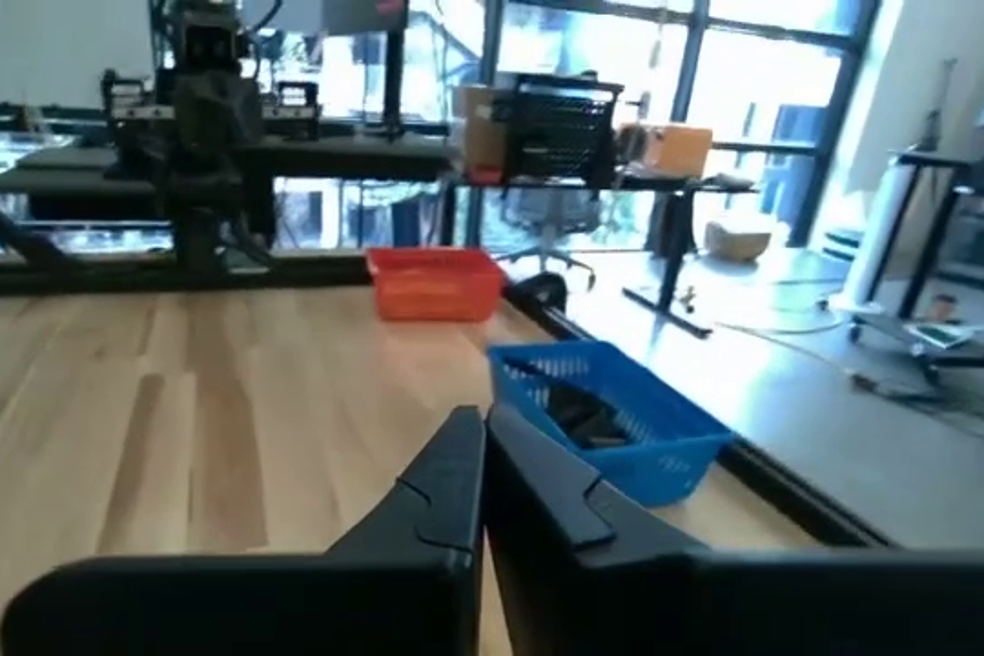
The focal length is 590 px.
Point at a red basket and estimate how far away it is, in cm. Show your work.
Position in the image: (440, 283)
Opposite edges: (376, 285), (502, 285)
Apparent span = 502 - 376 = 126 px
Actual span ~ 13.8 cm
Depth = focal length * actual span / apparent span = 590 * 13.8 / 126 = 64.6 cm
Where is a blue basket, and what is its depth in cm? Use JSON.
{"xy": [658, 467], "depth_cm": 35.1}
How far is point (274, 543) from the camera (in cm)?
32.6
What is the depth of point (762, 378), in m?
2.642
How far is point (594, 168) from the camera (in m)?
2.470
